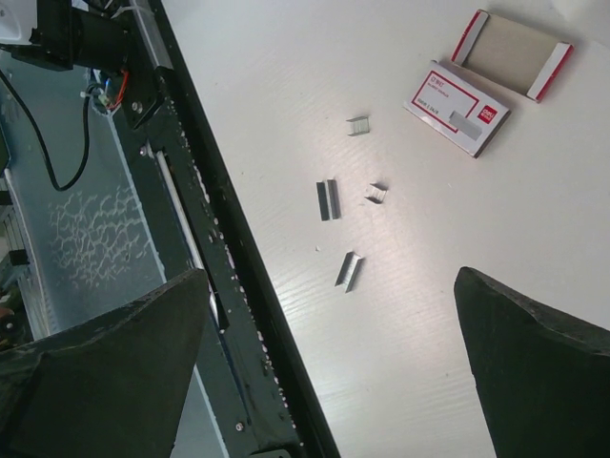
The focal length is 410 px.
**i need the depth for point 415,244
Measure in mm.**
320 millimeters.

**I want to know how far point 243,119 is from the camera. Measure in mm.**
426 millimeters.

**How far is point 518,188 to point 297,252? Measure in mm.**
204 millimeters.

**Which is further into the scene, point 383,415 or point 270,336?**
Point 270,336.

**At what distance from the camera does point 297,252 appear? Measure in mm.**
396 millimeters.

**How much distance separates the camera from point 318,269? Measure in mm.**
383 millimeters.

